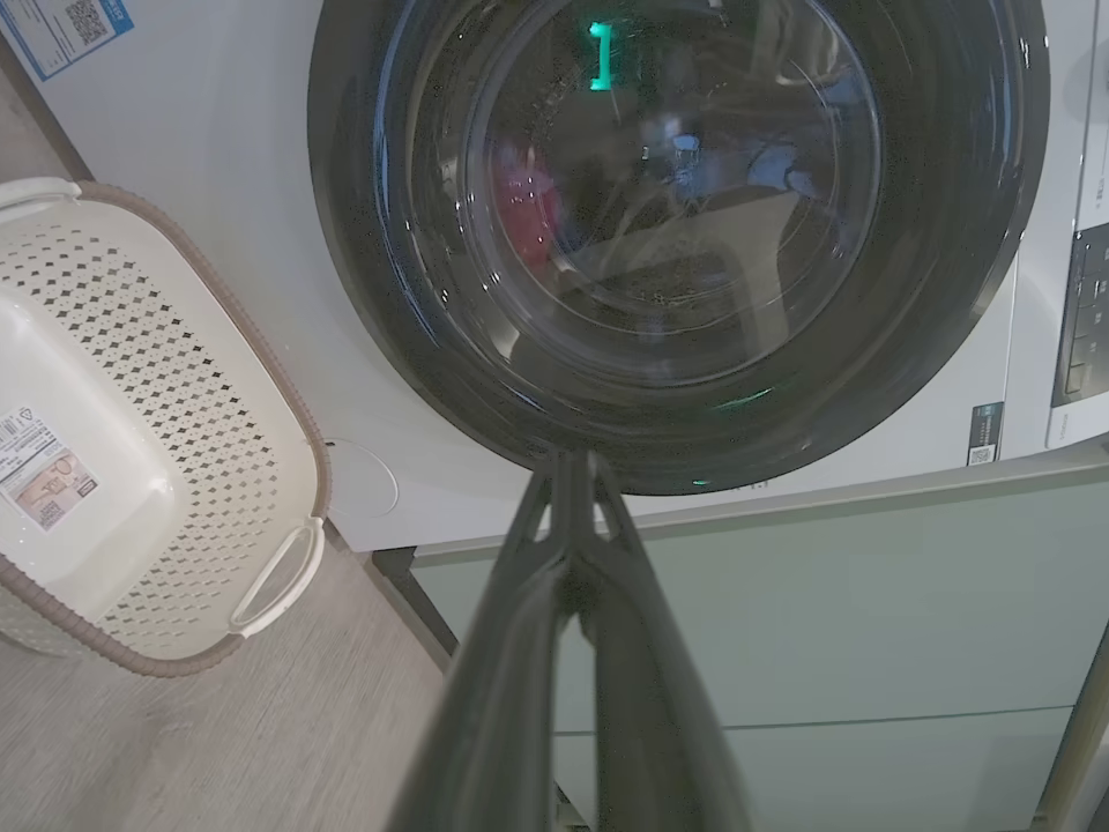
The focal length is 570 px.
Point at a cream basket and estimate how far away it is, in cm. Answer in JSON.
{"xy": [89, 466], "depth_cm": 44.2}
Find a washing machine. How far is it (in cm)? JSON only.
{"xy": [746, 244], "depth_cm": 43.2}
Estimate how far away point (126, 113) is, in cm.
42.7
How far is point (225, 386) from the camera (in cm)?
47.3
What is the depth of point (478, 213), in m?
0.451
